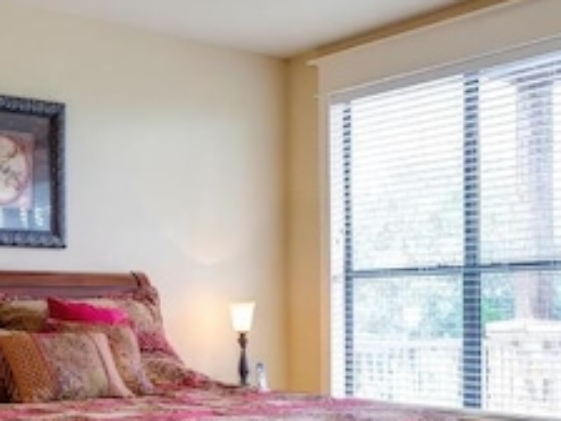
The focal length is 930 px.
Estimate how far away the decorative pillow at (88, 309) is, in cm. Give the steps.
Edge pixels: (46, 309), (128, 316)
Actual size ~ 36.6 cm
Apparent size = sqrt((128 - 46)**2 + (316 - 309)**2) = 82 px
Depth = focal length * actual size / apparent size = 930 * 36.6 / 82 = 415.1 cm
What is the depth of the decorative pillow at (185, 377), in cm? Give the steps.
Edge pixels: (150, 381), (231, 386)
Actual size ~ 35.6 cm
Apparent size = sqrt((231 - 150)**2 + (386 - 381)**2) = 81 px
Depth = focal length * actual size / apparent size = 930 * 35.6 / 81 = 408.7 cm
